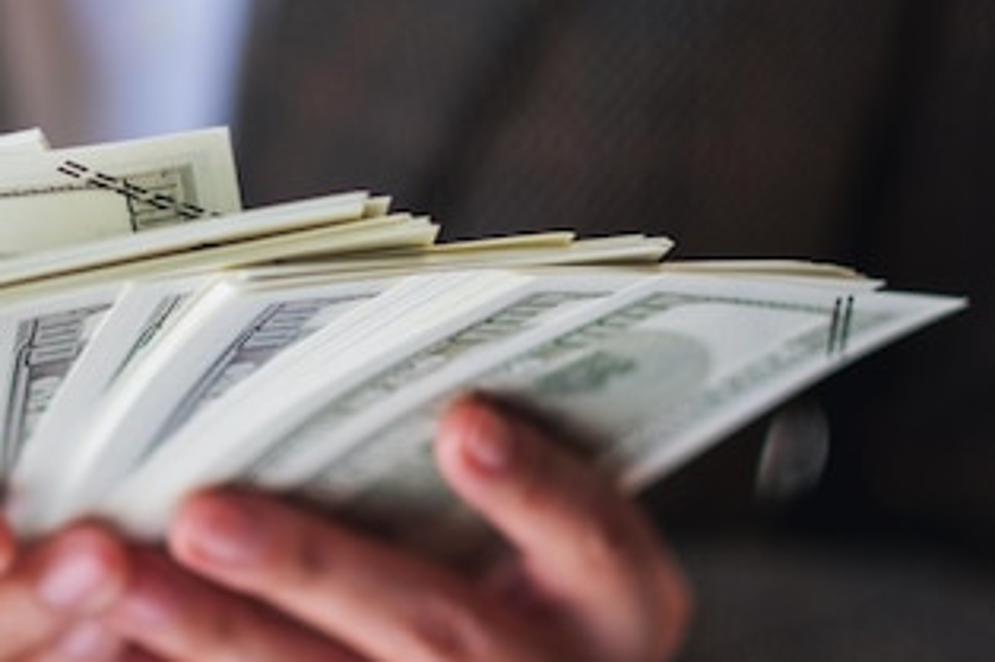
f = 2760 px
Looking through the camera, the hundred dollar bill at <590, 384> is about 42 cm away.
